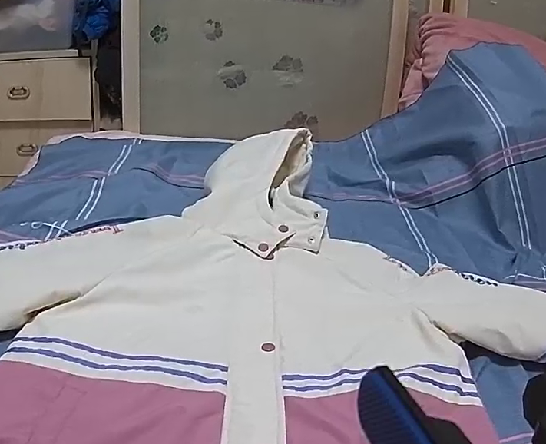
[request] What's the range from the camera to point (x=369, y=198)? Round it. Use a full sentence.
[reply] The camera is separated from point (x=369, y=198) by 100 centimetres.
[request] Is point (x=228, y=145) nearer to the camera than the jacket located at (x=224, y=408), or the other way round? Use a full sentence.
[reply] Of the jacket located at (x=224, y=408) and point (x=228, y=145), the lower depth value goes to the jacket located at (x=224, y=408).
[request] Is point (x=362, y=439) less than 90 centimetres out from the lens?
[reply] yes
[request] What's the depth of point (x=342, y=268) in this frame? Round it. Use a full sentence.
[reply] From the viewpoint of this photo, point (x=342, y=268) is 68 centimetres away.
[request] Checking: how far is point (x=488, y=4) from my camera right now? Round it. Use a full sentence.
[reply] Point (x=488, y=4) appears at a camera distance of 133 centimetres.
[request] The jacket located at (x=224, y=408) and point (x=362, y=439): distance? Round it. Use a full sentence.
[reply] The jacket located at (x=224, y=408) and point (x=362, y=439) sit about 13 centimetres from each other.
